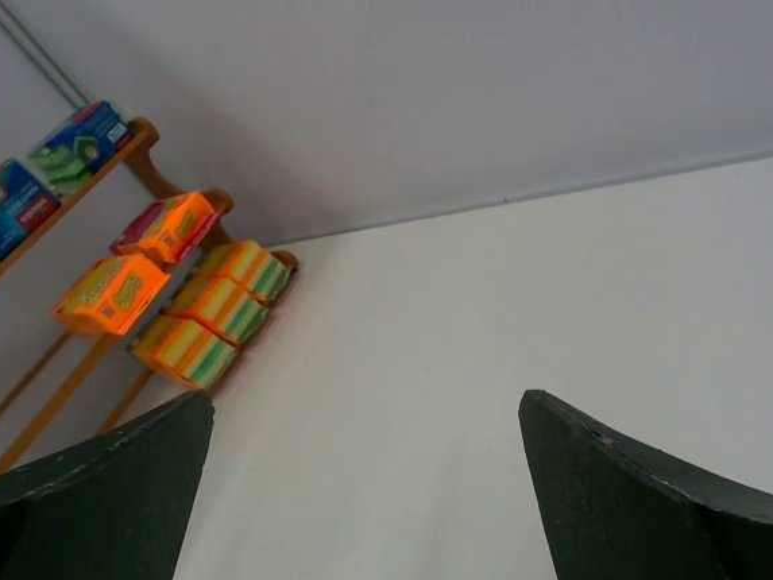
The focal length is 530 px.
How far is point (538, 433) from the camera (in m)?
0.135
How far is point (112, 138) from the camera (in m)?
0.714
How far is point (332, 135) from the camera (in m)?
0.777
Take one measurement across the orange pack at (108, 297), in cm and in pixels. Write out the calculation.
Real span ≈ 13.4 cm
Edge pixels: (80, 332), (142, 256)
Apparent span = √((142 − 80)² + (332 − 256)²) = 98 px
